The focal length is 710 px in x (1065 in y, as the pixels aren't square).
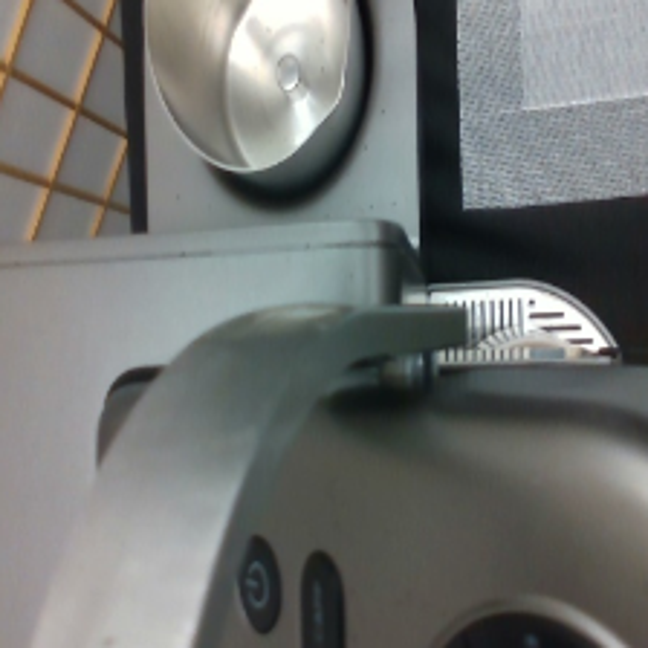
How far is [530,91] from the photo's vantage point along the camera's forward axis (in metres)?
0.47

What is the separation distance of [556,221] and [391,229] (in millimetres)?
270

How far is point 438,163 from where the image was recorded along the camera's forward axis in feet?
1.55

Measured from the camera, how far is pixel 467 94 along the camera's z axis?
472 millimetres

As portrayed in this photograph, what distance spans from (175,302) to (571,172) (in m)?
0.31

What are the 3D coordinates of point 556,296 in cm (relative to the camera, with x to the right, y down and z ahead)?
(13.7, -1.2, 43.9)

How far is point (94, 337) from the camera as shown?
0.796 ft

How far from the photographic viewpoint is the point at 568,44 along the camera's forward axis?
462 mm

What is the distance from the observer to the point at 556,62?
46.4cm

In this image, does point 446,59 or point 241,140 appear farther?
point 446,59

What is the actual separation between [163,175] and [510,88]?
230 millimetres

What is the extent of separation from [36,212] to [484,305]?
1.817ft

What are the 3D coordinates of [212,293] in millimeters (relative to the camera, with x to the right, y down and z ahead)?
(-40, -7, 230)

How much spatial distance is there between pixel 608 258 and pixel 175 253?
318 millimetres

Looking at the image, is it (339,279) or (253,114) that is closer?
(339,279)

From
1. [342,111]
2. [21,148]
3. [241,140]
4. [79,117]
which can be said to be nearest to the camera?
[342,111]

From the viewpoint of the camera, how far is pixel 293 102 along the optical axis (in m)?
0.39

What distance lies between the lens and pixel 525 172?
0.47 metres

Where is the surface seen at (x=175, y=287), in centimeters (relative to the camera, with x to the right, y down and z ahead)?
(-5.2, -0.8, 23.4)

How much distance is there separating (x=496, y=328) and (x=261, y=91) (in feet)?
0.57

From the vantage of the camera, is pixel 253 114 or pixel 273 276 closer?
pixel 273 276

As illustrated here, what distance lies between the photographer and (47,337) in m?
0.25

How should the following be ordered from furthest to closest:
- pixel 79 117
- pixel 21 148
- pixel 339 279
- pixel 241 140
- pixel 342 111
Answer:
pixel 79 117
pixel 21 148
pixel 241 140
pixel 342 111
pixel 339 279
